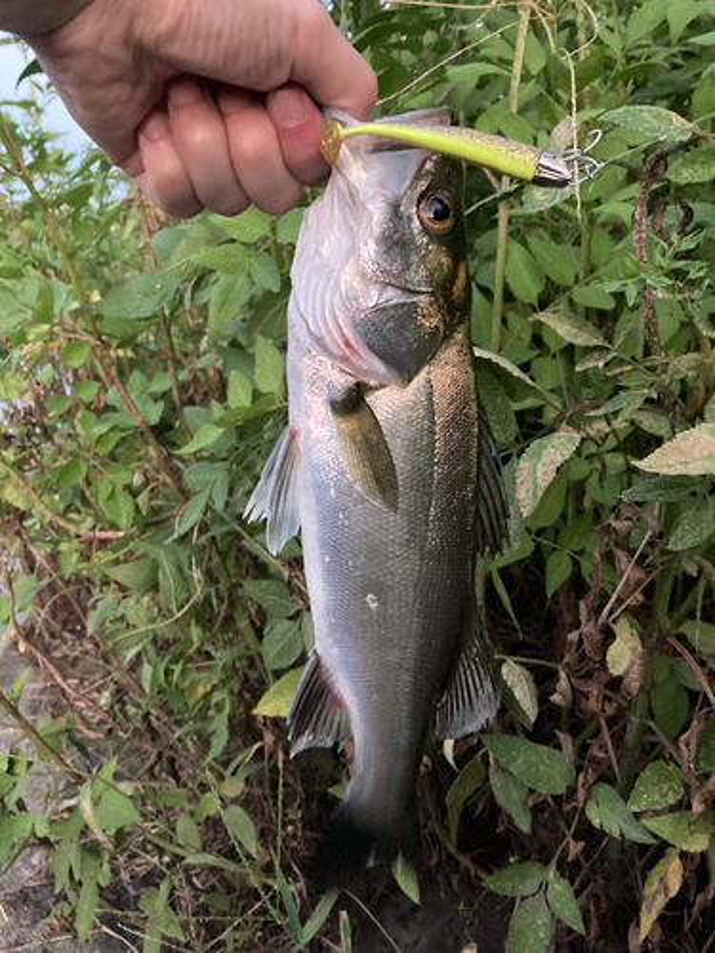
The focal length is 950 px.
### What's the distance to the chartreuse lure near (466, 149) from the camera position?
Approximately 35.0 centimeters.

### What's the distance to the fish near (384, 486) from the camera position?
Approximately 42.4 centimeters.

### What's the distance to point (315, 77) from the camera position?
Approximately 42.0 centimeters.

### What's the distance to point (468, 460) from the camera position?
Approximately 42.1 centimeters.

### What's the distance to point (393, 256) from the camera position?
Approximately 42.0 centimeters.

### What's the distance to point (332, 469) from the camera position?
Approximately 42.7 centimeters.

